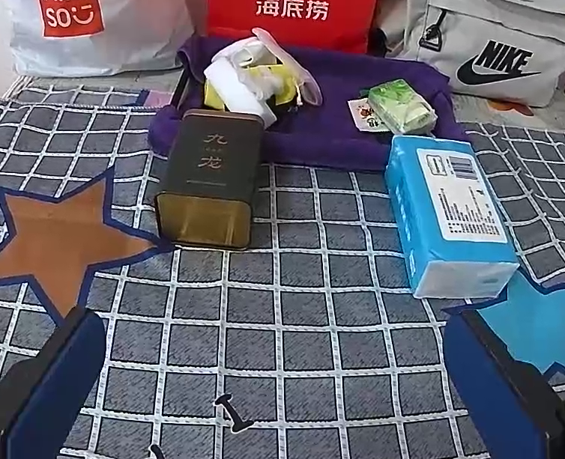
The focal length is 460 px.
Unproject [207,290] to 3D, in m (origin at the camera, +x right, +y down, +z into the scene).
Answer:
(-0.060, 0.050, 0.368)

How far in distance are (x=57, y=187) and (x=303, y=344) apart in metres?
0.281

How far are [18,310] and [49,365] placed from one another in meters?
0.298

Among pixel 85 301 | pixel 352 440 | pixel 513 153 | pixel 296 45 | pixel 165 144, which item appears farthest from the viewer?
pixel 296 45

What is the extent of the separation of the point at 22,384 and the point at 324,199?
391 millimetres

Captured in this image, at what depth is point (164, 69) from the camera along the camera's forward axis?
22.67 inches

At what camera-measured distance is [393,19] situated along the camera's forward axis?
597 mm

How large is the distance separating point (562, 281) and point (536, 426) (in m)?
0.394

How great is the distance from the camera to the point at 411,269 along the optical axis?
15.23 inches

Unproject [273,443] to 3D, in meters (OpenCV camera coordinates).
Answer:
(-0.005, 0.146, 0.291)

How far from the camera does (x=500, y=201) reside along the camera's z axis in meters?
0.482

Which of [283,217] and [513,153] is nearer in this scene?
[283,217]

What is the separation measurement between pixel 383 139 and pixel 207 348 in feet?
1.053

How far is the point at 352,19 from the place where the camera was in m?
0.570

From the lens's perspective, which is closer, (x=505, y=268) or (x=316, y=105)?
(x=505, y=268)

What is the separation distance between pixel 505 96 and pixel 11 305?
691mm

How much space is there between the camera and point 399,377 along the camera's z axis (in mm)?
330

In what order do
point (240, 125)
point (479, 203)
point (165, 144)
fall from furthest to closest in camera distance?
point (165, 144), point (240, 125), point (479, 203)

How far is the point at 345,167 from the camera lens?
0.479 metres

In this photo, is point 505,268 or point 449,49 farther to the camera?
point 449,49

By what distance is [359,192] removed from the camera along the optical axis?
0.464 metres

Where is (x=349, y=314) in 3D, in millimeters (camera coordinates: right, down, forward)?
(54, 69, 368)

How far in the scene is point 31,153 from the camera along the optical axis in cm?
45.3
